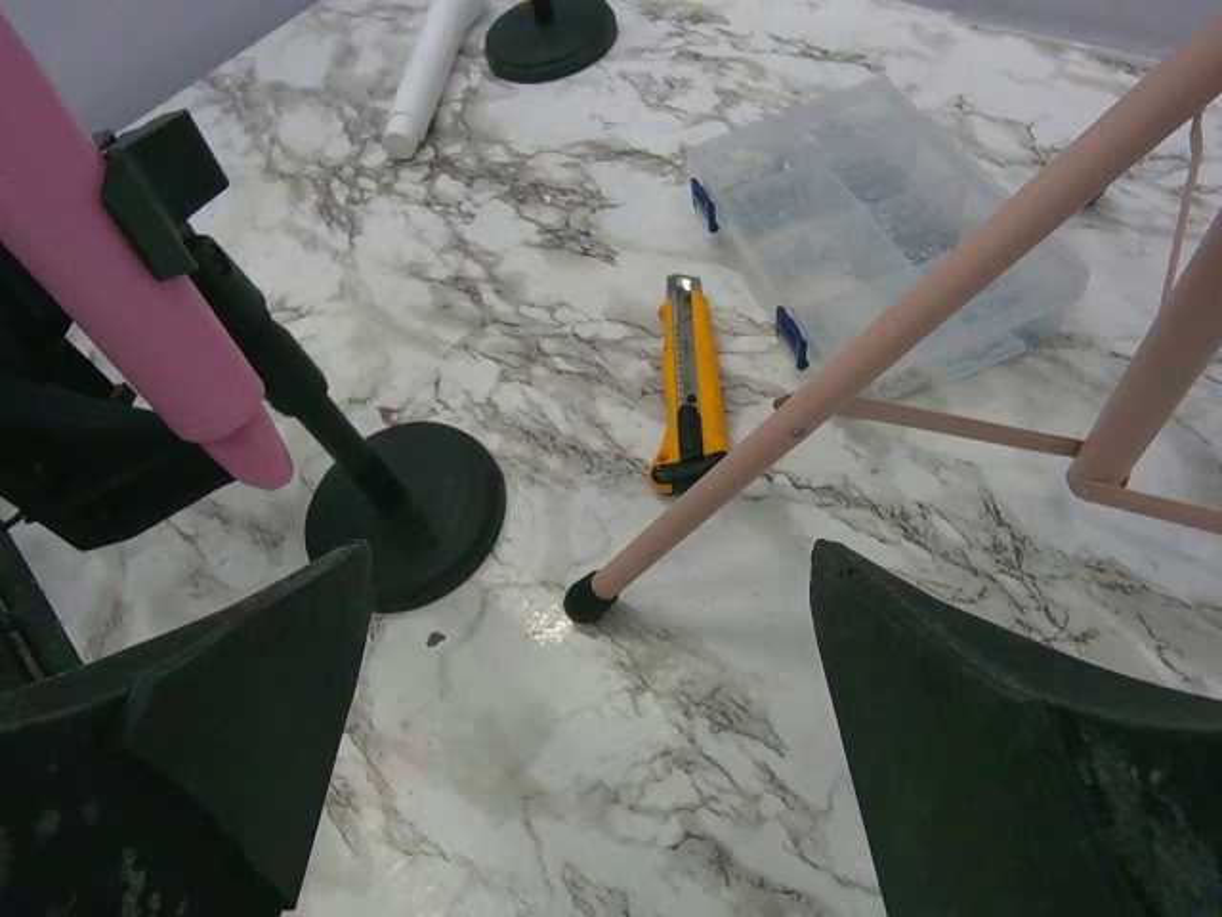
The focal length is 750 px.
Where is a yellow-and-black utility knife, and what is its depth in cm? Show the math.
Pixel: (694, 447)
Edges: (663, 382), (721, 385)
Apparent size = √((721 - 663)² + (385 - 382)²) = 58 px
True size ≈ 3.0 cm
Distance from the camera = focal length · true size / apparent size = 750 · 3.0 / 58 = 38.8 cm
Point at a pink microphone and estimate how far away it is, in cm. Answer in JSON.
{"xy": [159, 333], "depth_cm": 21.5}
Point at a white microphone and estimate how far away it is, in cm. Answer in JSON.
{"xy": [417, 100], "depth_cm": 58.4}
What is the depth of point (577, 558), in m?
0.373
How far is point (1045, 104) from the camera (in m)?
0.483
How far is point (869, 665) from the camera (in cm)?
11.5
